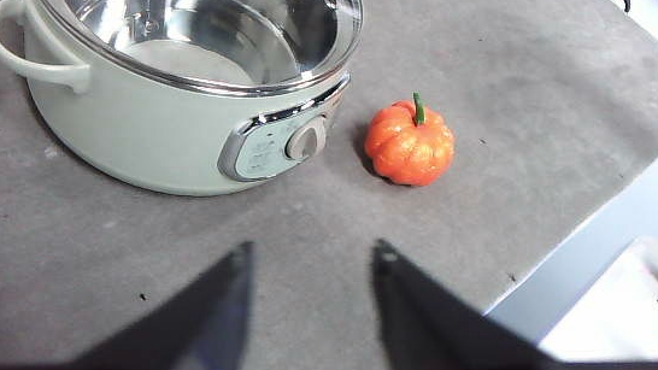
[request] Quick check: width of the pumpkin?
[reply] 81 millimeters.
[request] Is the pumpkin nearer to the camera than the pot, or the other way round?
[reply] The pot.
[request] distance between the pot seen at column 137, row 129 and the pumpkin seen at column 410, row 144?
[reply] 236 millimeters.
